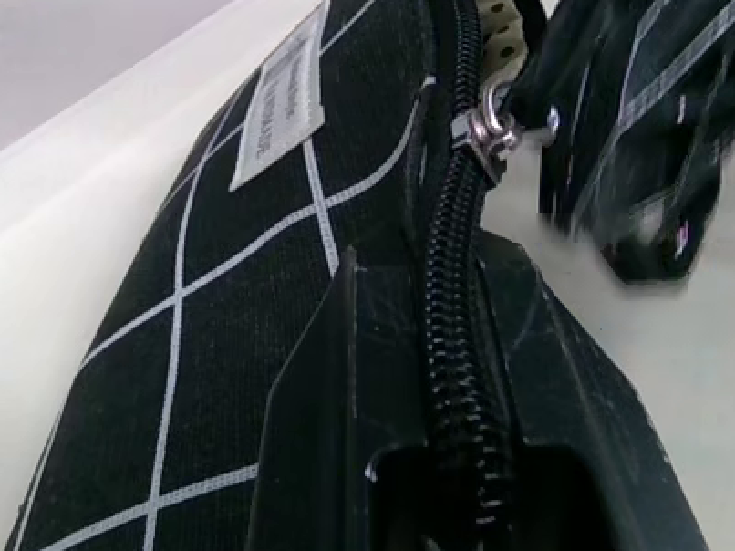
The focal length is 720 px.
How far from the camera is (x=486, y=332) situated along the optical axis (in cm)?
7.0

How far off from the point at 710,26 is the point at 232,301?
88mm

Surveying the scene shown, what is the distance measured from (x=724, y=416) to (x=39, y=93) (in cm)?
32.4

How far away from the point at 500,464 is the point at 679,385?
108 millimetres

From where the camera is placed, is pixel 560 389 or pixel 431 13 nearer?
pixel 560 389

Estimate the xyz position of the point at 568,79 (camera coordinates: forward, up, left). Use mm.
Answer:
(105, 29, -30)

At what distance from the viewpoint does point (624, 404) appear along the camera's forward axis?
6.6cm

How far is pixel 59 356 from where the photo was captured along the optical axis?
0.633 feet

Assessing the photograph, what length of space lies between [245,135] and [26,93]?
239 mm

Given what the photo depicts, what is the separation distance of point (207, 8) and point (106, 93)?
104 mm

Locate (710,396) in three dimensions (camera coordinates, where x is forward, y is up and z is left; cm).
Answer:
(15.2, -2.5, -7.1)

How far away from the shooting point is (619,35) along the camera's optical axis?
10.1cm

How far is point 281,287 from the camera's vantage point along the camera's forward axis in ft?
0.402

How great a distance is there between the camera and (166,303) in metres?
0.141

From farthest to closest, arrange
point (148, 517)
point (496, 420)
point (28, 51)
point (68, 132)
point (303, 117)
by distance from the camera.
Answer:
point (28, 51), point (68, 132), point (303, 117), point (148, 517), point (496, 420)

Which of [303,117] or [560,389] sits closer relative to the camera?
[560,389]

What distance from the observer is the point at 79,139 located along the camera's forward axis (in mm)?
295

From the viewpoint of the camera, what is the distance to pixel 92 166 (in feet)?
0.901

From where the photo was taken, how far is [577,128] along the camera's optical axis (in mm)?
105

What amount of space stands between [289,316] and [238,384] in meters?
0.013

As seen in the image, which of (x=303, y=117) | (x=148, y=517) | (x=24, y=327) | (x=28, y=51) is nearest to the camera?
(x=148, y=517)

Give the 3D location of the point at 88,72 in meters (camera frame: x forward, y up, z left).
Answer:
(0.353, 0.102, 0.140)

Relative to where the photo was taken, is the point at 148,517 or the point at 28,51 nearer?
the point at 148,517
